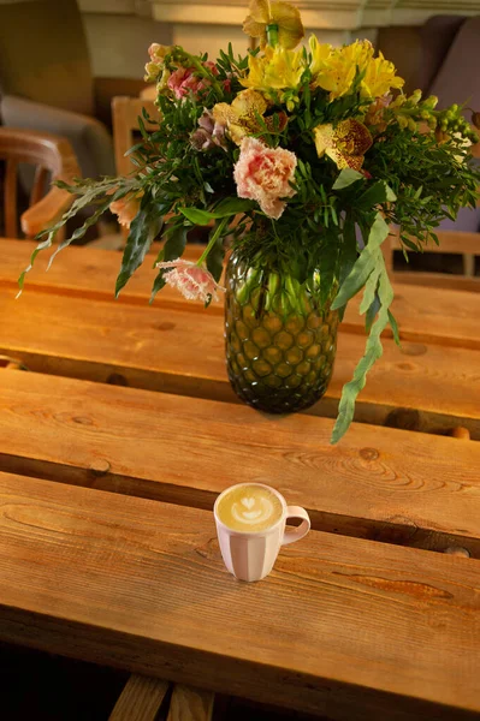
### From this vantage point, how far off is the pink carnation at column 265, row 176? No need to be exact. Tell me briefly.
Roughly 43 in.

### Would you mind estimating how wide the textured glass vase at column 277, row 338 is? No need to be exact. Tell me briefly.
It's about 6 in across.

### width of the pink carnation at column 265, row 176? No need to be exact. Tell me briefly.
Close to 3 in.

### Which is closer to where the photo was taken from, the textured glass vase at column 277, row 338 or the white ceramic cup at column 258, row 543? Tell me briefly.
That's the white ceramic cup.

